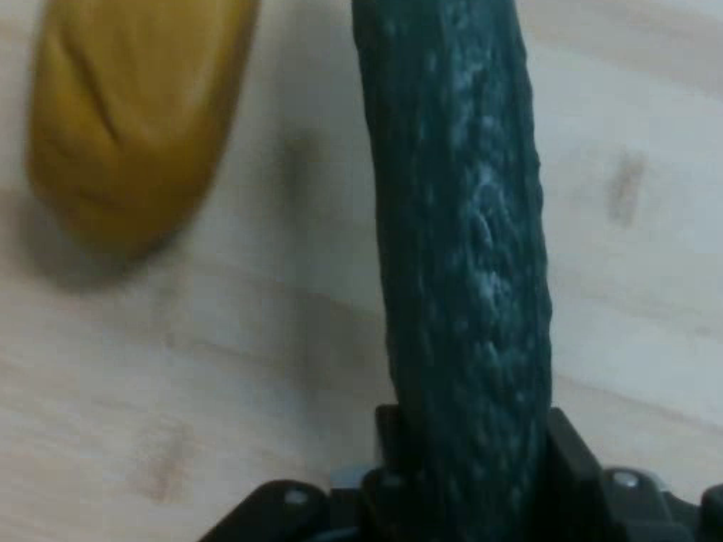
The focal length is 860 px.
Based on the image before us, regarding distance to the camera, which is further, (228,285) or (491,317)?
(228,285)

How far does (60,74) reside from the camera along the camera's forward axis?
208 millimetres

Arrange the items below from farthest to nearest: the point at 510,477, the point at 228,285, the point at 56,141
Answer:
the point at 228,285
the point at 56,141
the point at 510,477

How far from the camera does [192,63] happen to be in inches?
8.39

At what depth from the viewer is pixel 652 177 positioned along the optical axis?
26.4 centimetres

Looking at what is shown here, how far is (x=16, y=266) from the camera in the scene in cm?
24.8

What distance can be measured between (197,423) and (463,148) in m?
0.132

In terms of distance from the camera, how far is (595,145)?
0.868ft

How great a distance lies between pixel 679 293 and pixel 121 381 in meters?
0.165

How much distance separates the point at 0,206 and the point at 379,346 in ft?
0.386

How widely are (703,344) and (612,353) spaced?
0.088 feet

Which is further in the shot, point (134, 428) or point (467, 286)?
point (134, 428)

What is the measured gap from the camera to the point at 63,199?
0.216 m

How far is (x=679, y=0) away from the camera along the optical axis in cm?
27.4

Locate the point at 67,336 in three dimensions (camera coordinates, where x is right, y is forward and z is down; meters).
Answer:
(-0.085, 0.246, 0.019)

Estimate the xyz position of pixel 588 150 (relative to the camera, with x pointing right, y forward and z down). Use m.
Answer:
(0.068, 0.264, -0.036)

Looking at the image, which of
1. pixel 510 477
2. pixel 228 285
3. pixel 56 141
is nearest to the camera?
pixel 510 477

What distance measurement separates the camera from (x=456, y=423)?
148 millimetres

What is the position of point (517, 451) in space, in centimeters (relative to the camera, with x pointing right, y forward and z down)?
(2.7, 14.9, 3.1)

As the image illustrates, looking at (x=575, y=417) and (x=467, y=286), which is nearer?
(x=467, y=286)

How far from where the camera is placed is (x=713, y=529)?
0.138 meters

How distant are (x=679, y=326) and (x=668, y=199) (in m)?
0.038

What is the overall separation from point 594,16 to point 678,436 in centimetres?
12.9
